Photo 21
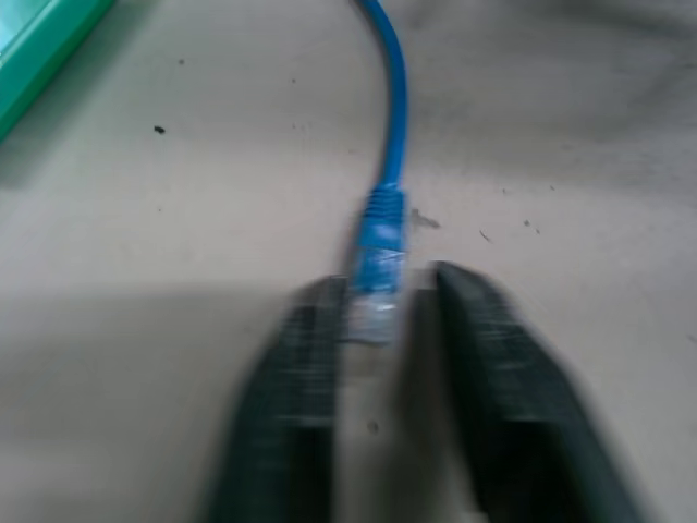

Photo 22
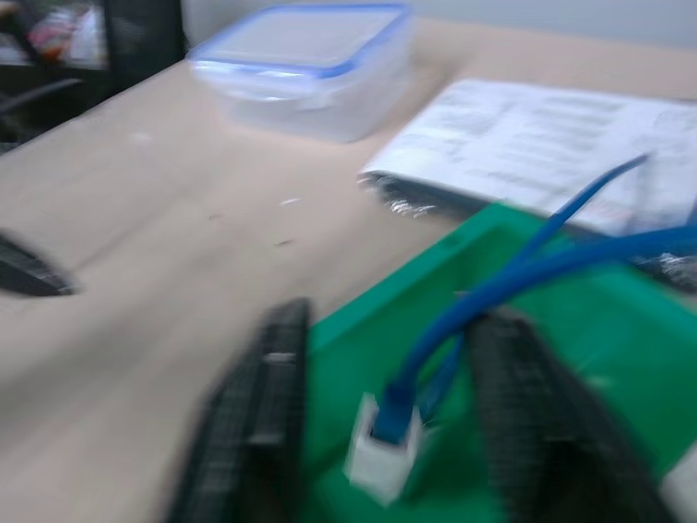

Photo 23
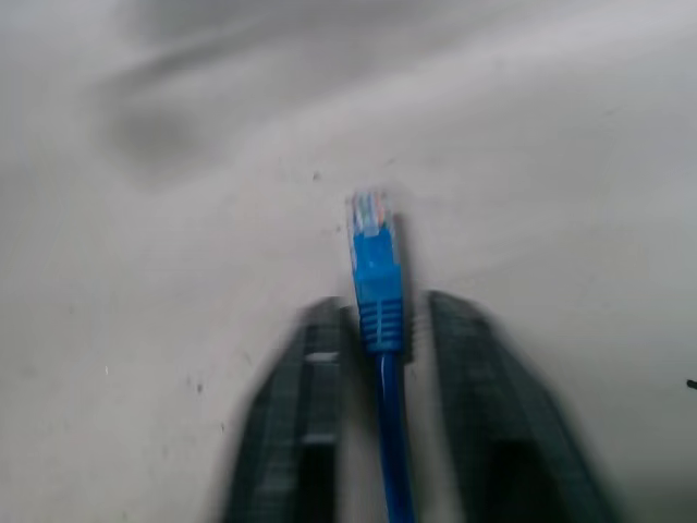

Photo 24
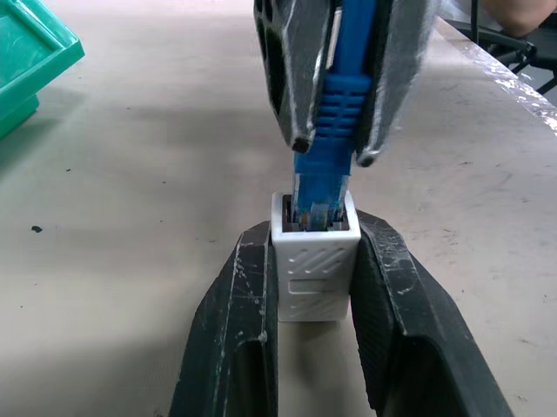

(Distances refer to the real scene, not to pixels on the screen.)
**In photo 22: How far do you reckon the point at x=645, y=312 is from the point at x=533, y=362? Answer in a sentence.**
It comes to 11.8 cm.

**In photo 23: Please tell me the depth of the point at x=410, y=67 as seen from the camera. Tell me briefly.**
Maybe 13.7 cm.

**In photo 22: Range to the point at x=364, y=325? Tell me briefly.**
17.1 cm, roughly.

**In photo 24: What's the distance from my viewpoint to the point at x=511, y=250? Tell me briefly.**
10.5 cm or so.

